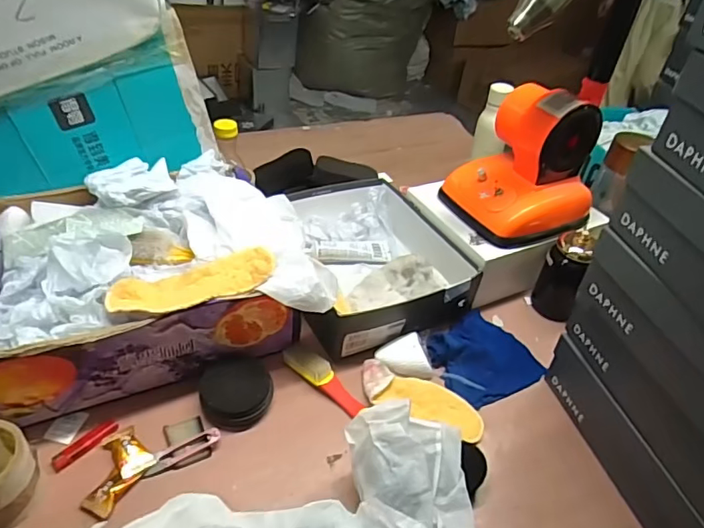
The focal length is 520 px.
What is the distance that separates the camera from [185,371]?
707 millimetres

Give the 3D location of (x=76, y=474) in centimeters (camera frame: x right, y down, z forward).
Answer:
(-31.9, 24.3, 60.5)

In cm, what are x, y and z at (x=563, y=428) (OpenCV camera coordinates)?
(28.9, 22.4, 71.3)

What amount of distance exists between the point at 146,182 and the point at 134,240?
0.313ft

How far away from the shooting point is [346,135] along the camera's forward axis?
1316 millimetres

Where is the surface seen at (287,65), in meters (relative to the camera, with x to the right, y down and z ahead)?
(-0.342, -1.056, 2.782)

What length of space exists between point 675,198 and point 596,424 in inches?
13.06

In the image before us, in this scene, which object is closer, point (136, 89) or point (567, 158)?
point (136, 89)

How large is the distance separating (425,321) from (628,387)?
11.47 inches

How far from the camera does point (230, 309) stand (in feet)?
2.186

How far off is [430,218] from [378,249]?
10.7cm

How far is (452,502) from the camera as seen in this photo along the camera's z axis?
23.11 inches

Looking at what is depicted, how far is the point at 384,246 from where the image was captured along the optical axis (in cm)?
95.8

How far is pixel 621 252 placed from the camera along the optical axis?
0.559 meters

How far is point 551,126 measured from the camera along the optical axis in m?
0.773

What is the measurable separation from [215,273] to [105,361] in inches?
6.56

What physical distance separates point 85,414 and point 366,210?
573 millimetres

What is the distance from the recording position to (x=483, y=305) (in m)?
0.872

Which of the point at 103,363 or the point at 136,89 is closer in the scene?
the point at 103,363

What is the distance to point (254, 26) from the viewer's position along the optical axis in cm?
268.3

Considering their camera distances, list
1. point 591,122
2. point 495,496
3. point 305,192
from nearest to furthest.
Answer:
point 495,496 → point 591,122 → point 305,192

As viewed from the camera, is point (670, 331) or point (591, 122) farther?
point (591, 122)

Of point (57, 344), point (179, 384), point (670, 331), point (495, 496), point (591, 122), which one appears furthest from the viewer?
point (591, 122)
